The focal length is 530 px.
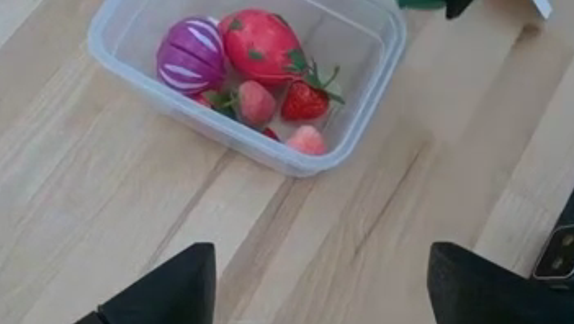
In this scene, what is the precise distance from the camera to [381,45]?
1.133ft

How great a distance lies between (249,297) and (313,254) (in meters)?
0.053

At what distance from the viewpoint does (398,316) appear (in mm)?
360

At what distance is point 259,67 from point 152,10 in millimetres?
83

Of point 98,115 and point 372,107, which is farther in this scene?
point 98,115

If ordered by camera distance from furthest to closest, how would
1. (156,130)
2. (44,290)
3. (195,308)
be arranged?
(156,130)
(44,290)
(195,308)

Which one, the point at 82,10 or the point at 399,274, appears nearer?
the point at 399,274

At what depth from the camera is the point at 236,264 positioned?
36.2 centimetres

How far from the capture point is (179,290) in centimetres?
8.1

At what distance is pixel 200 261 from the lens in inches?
3.72

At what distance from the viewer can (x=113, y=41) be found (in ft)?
1.077

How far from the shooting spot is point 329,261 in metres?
0.367

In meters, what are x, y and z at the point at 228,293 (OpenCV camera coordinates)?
(-0.040, 0.089, 0.356)

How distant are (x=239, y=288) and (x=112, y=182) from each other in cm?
11.7

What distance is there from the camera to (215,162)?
1.254 feet

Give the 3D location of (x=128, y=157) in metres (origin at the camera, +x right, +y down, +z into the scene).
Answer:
(-0.114, -0.003, 0.378)

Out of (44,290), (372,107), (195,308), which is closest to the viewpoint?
(195,308)

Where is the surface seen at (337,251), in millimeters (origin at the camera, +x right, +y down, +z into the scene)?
(35, 62, 370)

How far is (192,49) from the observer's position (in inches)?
13.71

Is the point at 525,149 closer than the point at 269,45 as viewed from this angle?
No

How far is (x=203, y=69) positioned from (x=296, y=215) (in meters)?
0.119

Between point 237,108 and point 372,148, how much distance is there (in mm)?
104

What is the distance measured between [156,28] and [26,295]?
0.666 feet
